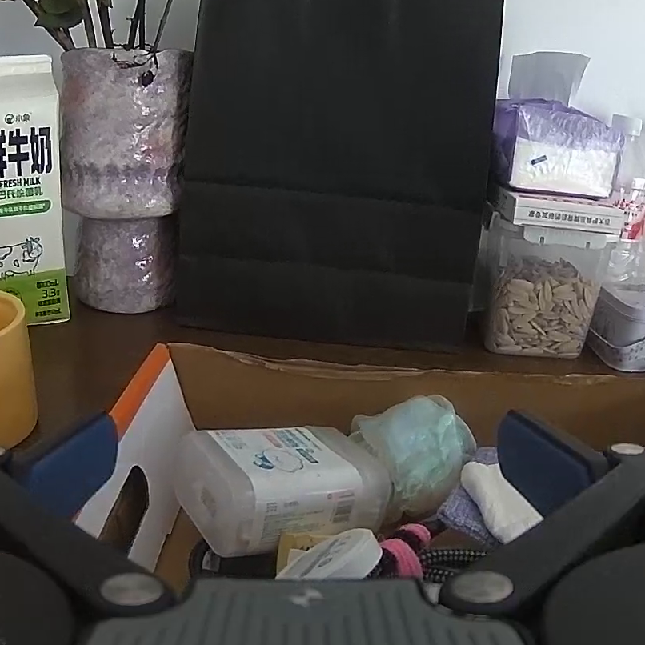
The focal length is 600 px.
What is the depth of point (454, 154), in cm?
46.7
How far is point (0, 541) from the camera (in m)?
0.070
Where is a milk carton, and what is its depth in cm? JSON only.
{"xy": [21, 190], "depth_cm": 45.1}
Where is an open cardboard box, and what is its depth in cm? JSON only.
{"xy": [393, 382], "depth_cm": 32.1}
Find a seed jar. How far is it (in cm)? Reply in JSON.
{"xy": [541, 306], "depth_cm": 49.2}
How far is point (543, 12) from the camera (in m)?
0.529
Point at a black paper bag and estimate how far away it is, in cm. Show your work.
Location: (337, 150)
Edge pixels: (191, 91), (491, 118)
Apparent span = √((491 − 191)² + (118 − 91)²) = 301 px
True span ≈ 24.6 cm
Distance = focal length × true span / apparent span = 600 × 24.6 / 301 = 49.0 cm
